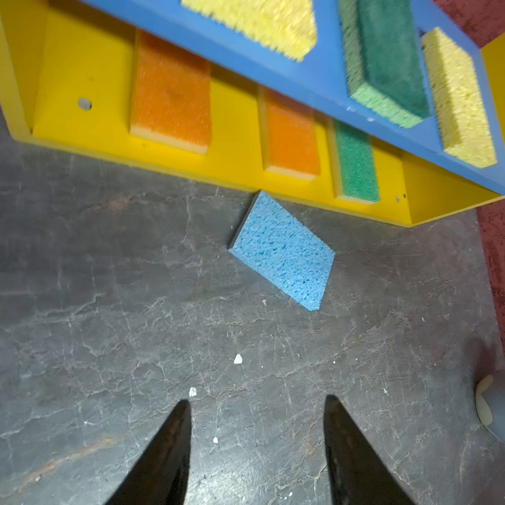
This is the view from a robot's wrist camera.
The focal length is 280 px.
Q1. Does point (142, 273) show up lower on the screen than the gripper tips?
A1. No.

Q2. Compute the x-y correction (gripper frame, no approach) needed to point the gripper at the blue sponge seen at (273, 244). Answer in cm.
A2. Shift 2.0 cm to the right and 4.2 cm down.

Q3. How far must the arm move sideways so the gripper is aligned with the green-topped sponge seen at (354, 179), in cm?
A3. 13.0 cm to the right or so.

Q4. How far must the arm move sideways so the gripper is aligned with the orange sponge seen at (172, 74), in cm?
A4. 7.3 cm to the left or so.

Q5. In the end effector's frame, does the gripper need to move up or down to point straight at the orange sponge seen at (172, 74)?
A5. The gripper should go up.

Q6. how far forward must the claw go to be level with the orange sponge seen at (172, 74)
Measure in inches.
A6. Looks like 9.2 in.

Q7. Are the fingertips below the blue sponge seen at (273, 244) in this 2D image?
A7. Yes.

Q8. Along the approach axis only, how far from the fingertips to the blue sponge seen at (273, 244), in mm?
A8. 212 mm along the approach axis.

